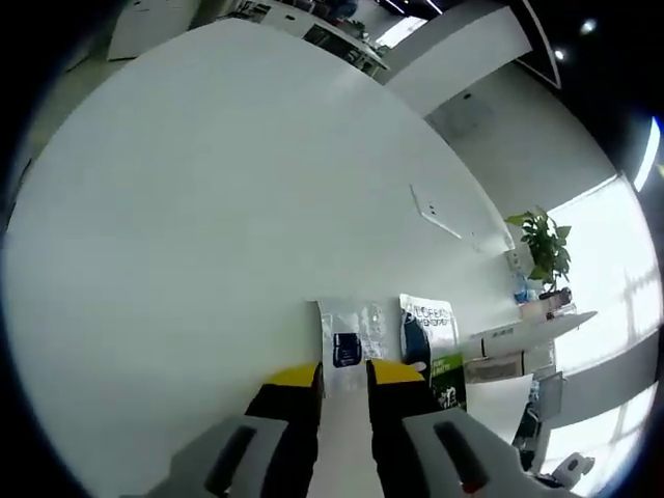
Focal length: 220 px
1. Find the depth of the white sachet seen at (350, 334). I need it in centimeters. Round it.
approximately 14 centimeters
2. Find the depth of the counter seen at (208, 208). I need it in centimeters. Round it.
approximately 11 centimeters
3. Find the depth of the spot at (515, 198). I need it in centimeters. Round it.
approximately 178 centimeters
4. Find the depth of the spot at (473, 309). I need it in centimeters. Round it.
approximately 30 centimeters
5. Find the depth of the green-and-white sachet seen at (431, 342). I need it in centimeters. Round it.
approximately 19 centimeters
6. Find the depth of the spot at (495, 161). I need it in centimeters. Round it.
approximately 193 centimeters
